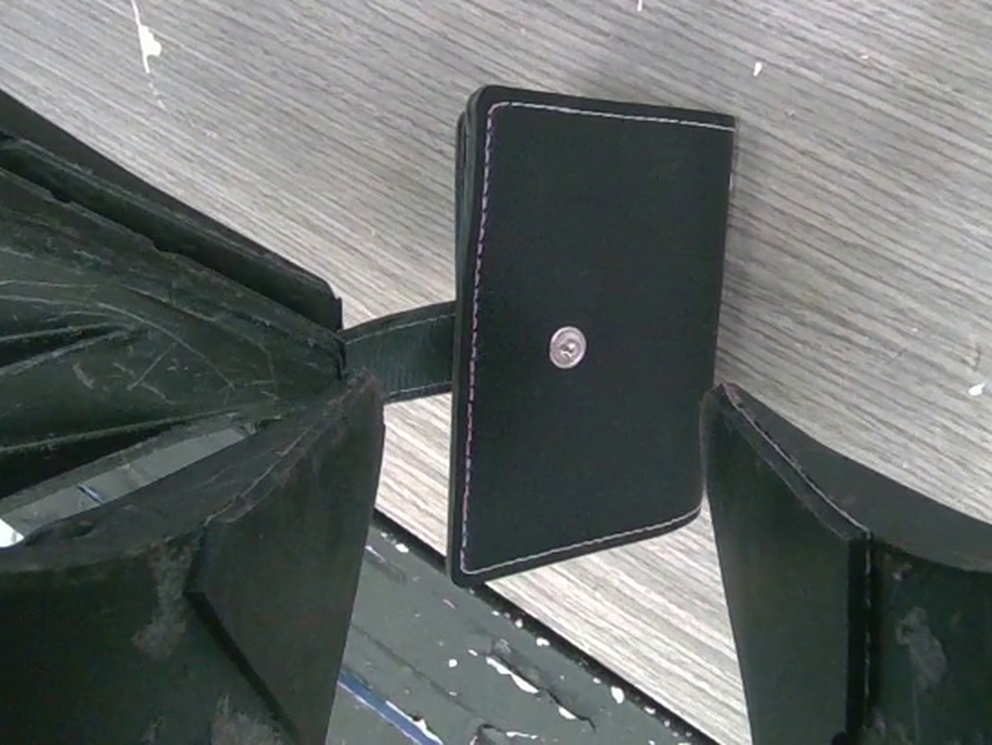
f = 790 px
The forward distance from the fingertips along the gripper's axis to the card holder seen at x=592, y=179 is 4 cm.
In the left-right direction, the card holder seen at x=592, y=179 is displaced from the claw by 1 cm right.
